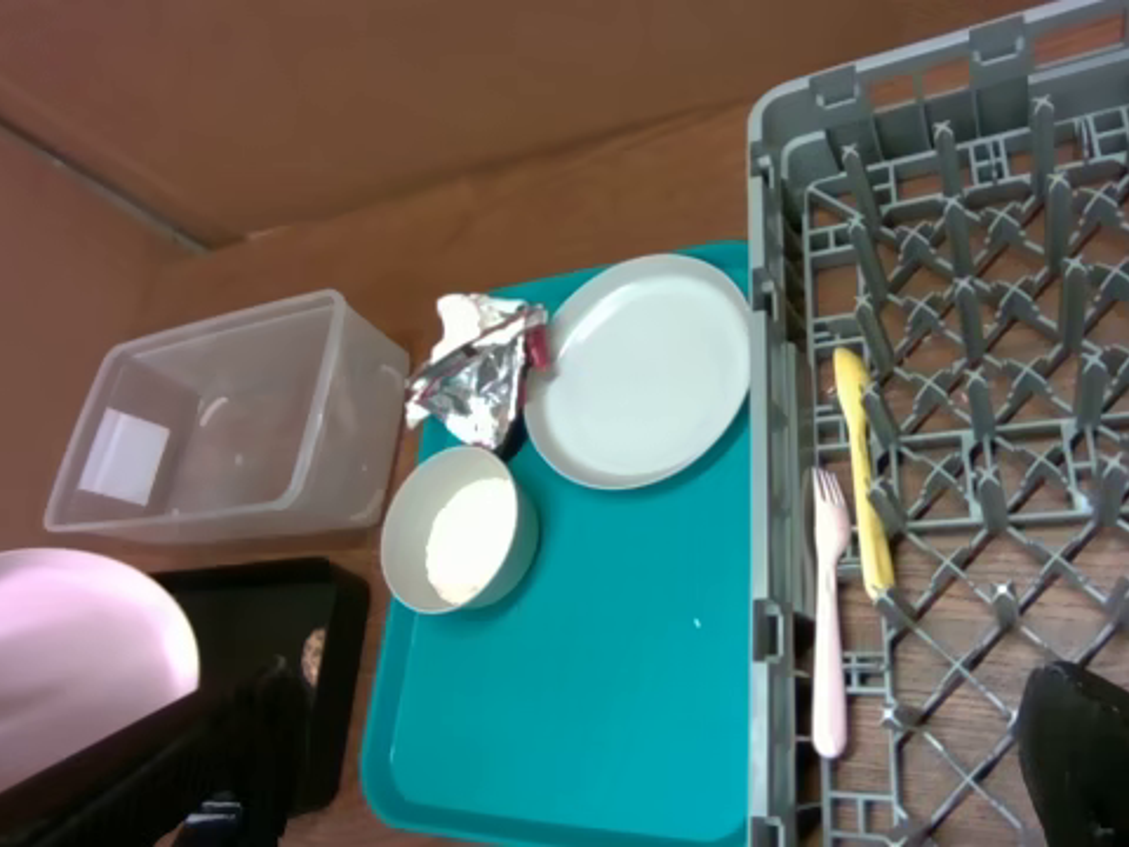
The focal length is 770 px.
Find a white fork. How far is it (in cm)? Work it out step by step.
Location: (833, 521)
Endpoints: (831, 474), (831, 756)
Size in pixels = 756 − 474 = 282 px
Actual size ≈ 15.5 cm
Distance = focal length × actual size ÷ size in pixels = 770 × 15.5 ÷ 282 = 42.3 cm
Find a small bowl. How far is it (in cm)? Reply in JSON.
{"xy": [462, 467], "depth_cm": 57.5}
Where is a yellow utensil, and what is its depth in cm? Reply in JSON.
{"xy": [852, 377], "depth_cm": 45.7}
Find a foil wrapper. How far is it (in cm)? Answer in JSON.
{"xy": [466, 389], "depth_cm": 59.6}
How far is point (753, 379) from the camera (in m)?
0.416
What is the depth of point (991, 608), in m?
0.406
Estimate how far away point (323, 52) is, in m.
0.643
